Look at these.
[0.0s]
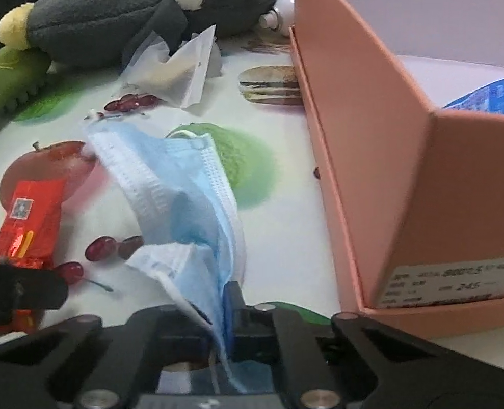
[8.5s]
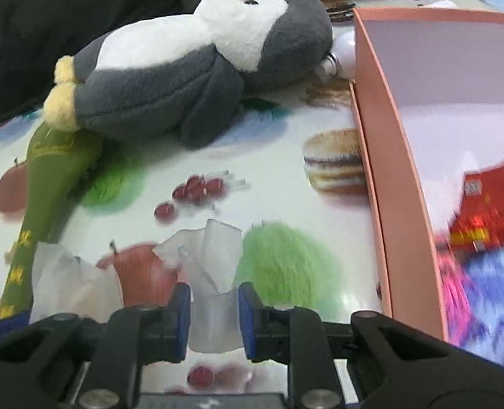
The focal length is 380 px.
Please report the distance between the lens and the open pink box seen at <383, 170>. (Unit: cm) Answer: roughly 26.3 cm
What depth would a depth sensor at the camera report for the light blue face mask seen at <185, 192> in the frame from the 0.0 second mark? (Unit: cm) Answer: roughly 14.4 cm
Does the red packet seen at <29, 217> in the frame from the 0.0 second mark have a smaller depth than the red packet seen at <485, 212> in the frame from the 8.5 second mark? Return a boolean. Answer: true
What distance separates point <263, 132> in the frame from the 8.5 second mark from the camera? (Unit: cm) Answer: roughly 39.0 cm
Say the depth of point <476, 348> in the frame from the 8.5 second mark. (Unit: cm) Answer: roughly 19.9 cm
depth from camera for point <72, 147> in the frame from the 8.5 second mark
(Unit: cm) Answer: roughly 35.6 cm
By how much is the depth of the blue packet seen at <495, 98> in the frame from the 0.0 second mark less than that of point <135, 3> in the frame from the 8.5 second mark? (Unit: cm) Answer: 25.0 cm
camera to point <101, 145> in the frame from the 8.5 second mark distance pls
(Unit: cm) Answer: roughly 38.0 cm
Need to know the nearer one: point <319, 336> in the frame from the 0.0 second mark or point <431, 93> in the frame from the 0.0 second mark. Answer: point <319, 336> in the frame from the 0.0 second mark
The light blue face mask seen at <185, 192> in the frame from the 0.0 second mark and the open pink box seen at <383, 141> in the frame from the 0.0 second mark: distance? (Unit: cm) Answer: roughly 7.5 cm
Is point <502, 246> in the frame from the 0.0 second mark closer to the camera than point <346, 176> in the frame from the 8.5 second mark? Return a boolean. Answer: true
